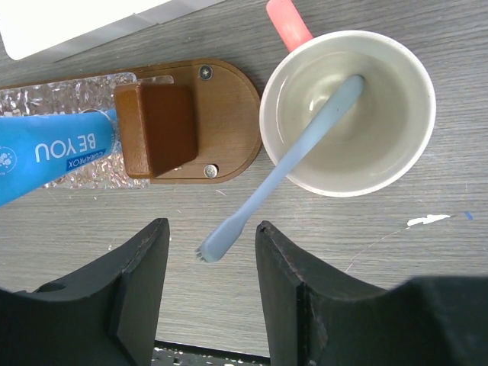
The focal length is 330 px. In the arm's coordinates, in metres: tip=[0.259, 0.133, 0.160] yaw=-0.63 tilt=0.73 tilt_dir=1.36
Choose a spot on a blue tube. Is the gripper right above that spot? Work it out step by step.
Blue tube: pixel (8, 154)
Going straight down, the gripper lands at: (209, 227)
Gap right in the image ≈ -0.095 m
Gap up in the image ≈ 0.032 m
Image right, in the arm's axes = (cos(yaw), sin(yaw)) = (cos(-0.63), sin(-0.63)) = (0.808, -0.589)
Image up, in the arm's axes = (-sin(yaw), cos(yaw)) = (0.589, 0.808)
Move = gap right * image right + gap up * image up = -0.095 * (0.808, -0.589) + 0.032 * (0.589, 0.808) = (-0.058, 0.082) m
New position = tip + move = (0.259, 0.133) + (-0.058, 0.082) = (0.201, 0.215) m
Distance to move = sqrt((-0.058)^2 + 0.082^2) = 0.100 m
Lined up (within 0.02 m)? 0.100 >= 0.02, so no
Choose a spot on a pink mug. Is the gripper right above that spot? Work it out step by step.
Pink mug: pixel (369, 150)
Going straight down, the gripper lands at: (209, 227)
Gap right in the image ≈ 0.072 m
Gap up in the image ≈ 0.027 m
Image right, in the arm's axes = (cos(yaw), sin(yaw)) = (cos(-0.63), sin(-0.63)) = (0.808, -0.589)
Image up, in the arm's axes = (-sin(yaw), cos(yaw)) = (0.589, 0.808)
Move = gap right * image right + gap up * image up = 0.072 * (0.808, -0.589) + 0.027 * (0.589, 0.808) = (0.074, -0.021) m
New position = tip + move = (0.259, 0.133) + (0.074, -0.021) = (0.333, 0.112) m
Distance to move = sqrt(0.074^2 + (-0.021)^2) = 0.077 m
Lined up (within 0.02 m)? 0.077 >= 0.02, so no
